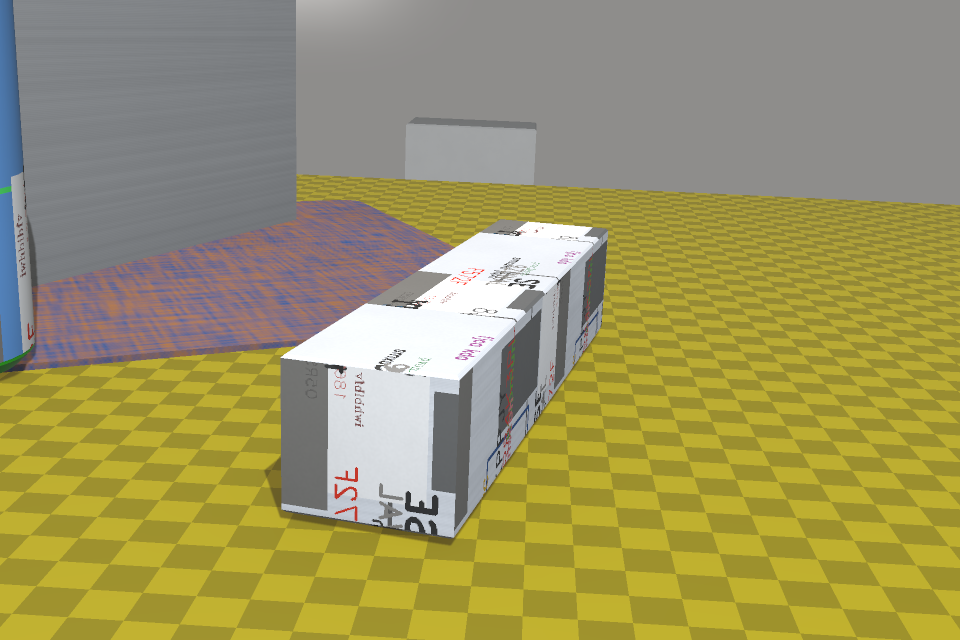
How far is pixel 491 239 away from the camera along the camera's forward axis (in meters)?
0.382

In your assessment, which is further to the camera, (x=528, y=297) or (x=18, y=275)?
(x=18, y=275)

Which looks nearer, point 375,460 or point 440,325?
point 375,460

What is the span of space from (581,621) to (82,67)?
335 millimetres

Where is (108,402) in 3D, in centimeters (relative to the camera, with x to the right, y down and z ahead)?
(-10.8, 2.4, 33.0)

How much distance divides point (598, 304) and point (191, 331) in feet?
0.472

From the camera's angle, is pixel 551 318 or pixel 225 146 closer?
pixel 551 318

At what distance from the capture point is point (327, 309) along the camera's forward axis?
0.432 metres

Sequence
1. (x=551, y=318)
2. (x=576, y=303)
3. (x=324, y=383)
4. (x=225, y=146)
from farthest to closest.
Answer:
(x=225, y=146) → (x=576, y=303) → (x=551, y=318) → (x=324, y=383)

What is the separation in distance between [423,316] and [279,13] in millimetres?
335

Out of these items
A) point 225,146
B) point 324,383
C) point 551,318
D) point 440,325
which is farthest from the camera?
point 225,146

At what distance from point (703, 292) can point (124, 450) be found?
27.7 cm

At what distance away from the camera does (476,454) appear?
259 mm

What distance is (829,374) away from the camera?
0.384m

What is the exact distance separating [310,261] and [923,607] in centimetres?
33.6

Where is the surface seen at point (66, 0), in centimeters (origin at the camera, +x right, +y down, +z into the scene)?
(-16.1, -12.4, 44.2)

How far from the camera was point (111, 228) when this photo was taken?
1.585ft

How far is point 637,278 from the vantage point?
514mm

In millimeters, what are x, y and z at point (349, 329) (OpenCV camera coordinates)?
(-31, 2, 269)

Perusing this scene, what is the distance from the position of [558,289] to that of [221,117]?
26.8 centimetres

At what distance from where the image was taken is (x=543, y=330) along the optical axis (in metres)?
0.317

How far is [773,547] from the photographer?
0.256 metres

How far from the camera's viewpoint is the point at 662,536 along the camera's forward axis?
25.9 centimetres
